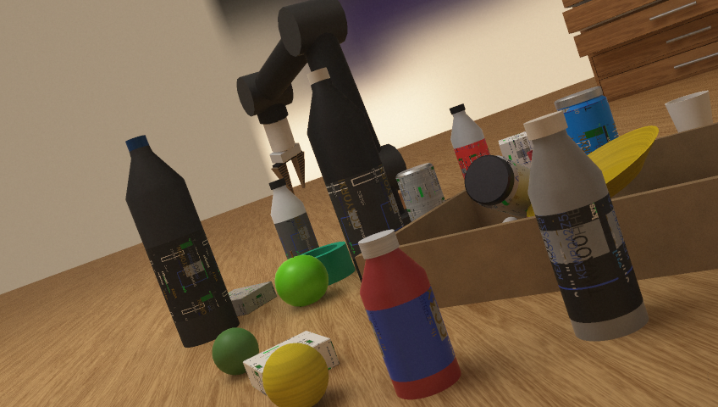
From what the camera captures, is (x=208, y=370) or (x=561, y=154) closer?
(x=561, y=154)

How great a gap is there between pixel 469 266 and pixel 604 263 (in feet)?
0.69

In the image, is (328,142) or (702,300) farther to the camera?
(328,142)

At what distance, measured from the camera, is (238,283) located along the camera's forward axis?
54.79 inches

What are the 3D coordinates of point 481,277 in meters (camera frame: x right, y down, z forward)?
(0.125, 0.076, 0.676)

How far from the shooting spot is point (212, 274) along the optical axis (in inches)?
37.97

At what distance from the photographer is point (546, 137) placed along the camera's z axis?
488mm

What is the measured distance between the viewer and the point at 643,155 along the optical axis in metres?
0.68

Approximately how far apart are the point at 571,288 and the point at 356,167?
1.526 ft

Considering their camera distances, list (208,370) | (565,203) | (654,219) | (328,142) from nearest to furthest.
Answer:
(565,203), (654,219), (208,370), (328,142)

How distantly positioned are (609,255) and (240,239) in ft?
6.59

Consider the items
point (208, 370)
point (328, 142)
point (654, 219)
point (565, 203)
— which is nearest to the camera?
point (565, 203)

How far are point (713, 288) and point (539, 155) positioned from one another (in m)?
0.17

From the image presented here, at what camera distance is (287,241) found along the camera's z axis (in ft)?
3.91

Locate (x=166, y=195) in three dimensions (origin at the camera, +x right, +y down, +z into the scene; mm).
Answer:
(-273, -11, 936)

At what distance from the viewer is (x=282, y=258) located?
5.029ft

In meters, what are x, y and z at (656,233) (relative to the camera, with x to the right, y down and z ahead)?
(0.255, 0.026, 0.568)

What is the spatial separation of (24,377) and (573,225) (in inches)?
42.73

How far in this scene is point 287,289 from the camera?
926mm

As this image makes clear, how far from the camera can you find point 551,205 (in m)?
0.48

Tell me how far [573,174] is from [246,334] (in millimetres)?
411

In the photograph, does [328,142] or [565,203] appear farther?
[328,142]

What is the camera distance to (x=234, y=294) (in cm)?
109.6
